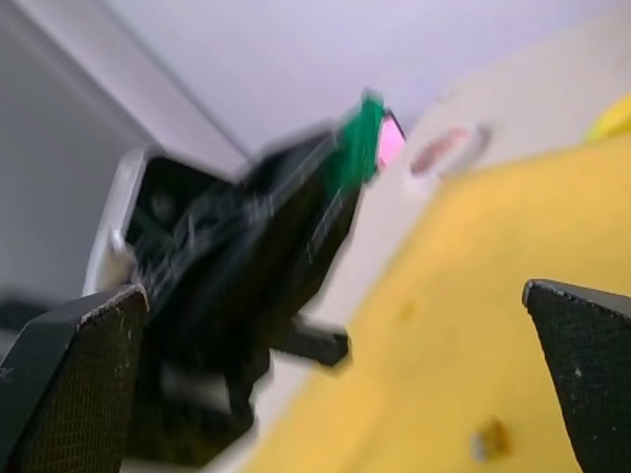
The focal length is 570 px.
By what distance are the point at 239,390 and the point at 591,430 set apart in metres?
0.09

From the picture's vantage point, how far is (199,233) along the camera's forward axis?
0.456ft

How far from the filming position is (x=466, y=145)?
0.65 meters

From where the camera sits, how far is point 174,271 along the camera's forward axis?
5.52 inches

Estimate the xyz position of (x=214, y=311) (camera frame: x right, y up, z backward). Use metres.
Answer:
(-0.025, -0.018, -0.135)

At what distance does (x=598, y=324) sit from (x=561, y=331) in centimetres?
1.2

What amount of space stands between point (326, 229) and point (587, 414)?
66 mm

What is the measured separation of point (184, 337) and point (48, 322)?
0.07m

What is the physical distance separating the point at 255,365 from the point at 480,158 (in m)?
0.53

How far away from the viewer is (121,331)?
0.286 feet

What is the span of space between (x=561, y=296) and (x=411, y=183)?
1.927 ft

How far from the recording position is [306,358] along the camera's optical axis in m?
0.17

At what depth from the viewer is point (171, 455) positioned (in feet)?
0.48

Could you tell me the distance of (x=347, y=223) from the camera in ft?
0.44

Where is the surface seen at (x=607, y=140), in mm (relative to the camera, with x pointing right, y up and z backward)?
(212, 70, -424)

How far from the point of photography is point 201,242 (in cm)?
13.6

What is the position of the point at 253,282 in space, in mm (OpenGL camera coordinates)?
(-15, -11, -134)

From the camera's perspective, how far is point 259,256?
0.13 meters
